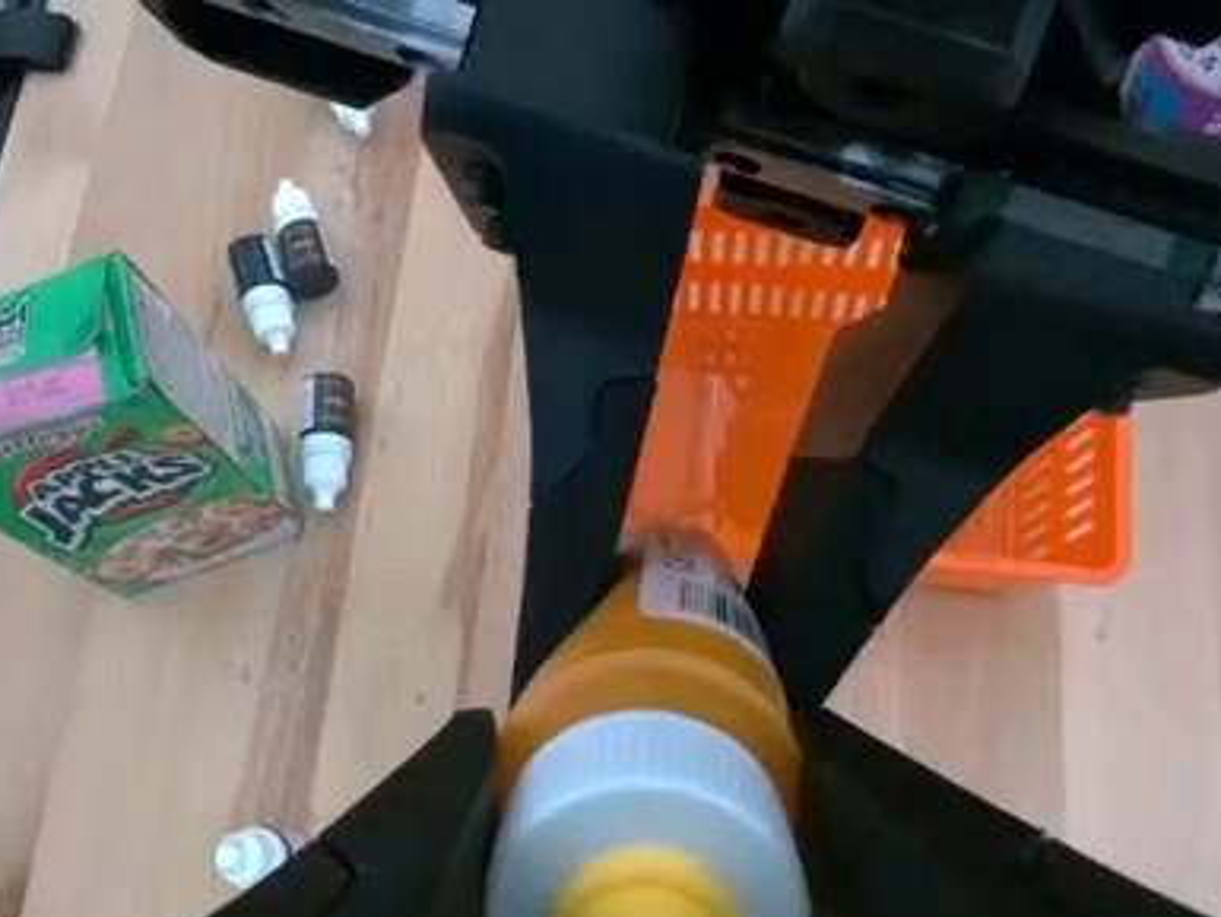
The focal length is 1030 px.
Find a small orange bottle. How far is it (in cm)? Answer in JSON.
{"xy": [648, 890], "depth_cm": 7.8}
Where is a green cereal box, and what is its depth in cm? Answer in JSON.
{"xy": [58, 410], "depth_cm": 25.4}
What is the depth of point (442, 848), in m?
0.074
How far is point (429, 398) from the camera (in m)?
0.375
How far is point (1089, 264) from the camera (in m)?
0.099
